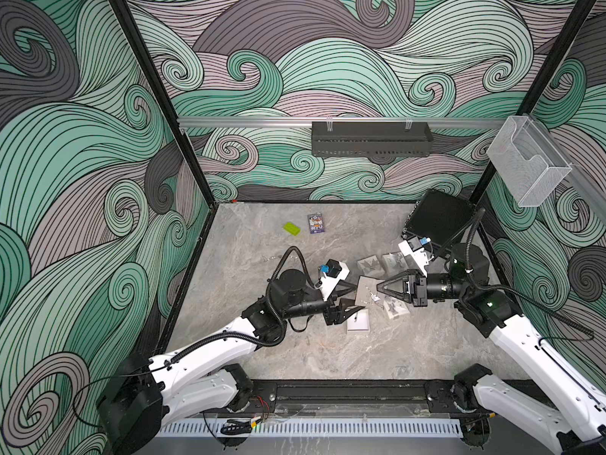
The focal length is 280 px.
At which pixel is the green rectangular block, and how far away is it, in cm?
(289, 226), 112.5 cm
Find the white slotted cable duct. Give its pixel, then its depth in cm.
(434, 427), 71.3 cm
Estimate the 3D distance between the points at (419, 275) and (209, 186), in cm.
99.5
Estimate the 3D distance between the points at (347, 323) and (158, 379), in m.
0.555
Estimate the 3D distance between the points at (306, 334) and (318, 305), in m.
0.282
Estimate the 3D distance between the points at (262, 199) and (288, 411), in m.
0.844
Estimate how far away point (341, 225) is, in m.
1.158
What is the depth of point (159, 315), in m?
0.911
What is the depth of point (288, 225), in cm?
113.5
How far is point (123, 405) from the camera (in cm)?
42.7
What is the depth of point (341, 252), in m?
1.067
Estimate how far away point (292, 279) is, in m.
0.579
